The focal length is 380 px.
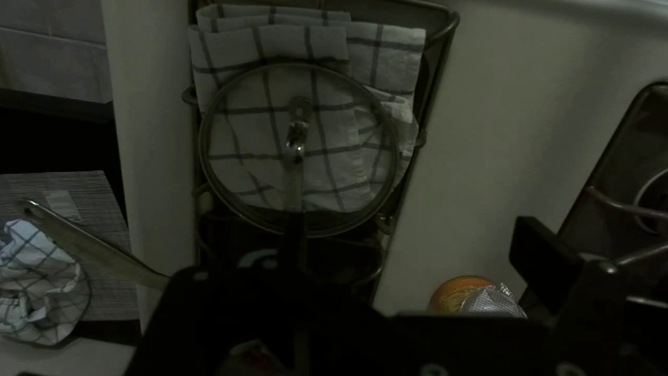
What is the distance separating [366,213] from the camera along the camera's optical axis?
1.147ft

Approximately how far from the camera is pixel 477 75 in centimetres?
33.5

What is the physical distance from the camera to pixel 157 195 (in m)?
0.412

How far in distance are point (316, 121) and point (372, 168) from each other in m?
0.065

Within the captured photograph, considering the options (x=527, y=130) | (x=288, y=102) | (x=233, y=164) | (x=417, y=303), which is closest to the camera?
(x=288, y=102)

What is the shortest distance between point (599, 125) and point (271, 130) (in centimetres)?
29.5

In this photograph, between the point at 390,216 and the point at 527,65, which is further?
the point at 390,216

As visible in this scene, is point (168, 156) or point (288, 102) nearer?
point (288, 102)

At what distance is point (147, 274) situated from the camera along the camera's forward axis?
34.1cm

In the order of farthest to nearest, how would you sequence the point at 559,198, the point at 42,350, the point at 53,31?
1. the point at 53,31
2. the point at 42,350
3. the point at 559,198

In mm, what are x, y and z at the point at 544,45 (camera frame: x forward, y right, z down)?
(320, 173, -120)

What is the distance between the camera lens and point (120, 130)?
0.376 metres

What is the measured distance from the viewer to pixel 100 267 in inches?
12.79

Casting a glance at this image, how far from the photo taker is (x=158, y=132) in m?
0.376

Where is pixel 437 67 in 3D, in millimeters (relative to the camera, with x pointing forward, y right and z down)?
(327, 86, -105)

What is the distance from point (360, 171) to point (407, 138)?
4.6 centimetres

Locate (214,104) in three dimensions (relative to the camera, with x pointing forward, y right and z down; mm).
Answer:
(293, -94, -65)

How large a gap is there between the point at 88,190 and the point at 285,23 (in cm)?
52.5

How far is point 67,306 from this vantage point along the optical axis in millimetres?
727

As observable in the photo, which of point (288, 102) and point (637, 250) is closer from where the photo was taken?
point (288, 102)

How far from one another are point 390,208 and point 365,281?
0.085 meters

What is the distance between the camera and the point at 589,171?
37.2cm

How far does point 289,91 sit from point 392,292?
0.286 meters
